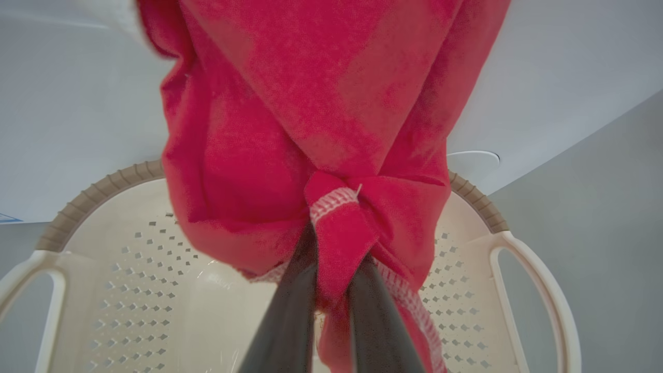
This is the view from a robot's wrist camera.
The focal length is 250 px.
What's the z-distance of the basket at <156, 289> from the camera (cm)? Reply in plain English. 21 cm or so.
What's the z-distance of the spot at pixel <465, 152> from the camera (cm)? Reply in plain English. 21 cm or so.
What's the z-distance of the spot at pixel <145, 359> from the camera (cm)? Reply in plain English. 19 cm or so.
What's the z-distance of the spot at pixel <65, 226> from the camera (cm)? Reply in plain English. 13 cm or so.
